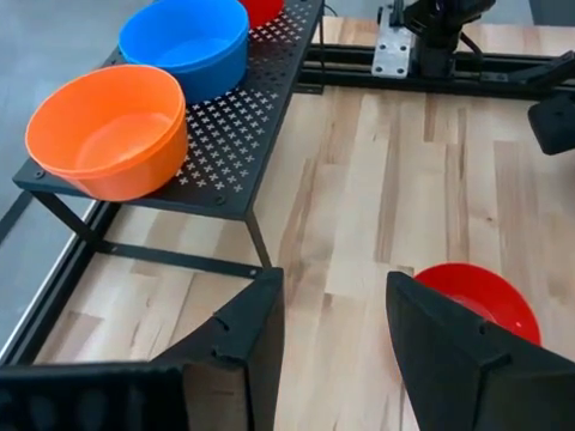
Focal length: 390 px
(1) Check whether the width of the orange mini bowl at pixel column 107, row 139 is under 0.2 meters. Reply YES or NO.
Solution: YES
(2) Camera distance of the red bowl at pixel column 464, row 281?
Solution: 0.365 meters
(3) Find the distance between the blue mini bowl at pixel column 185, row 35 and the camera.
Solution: 0.400 meters
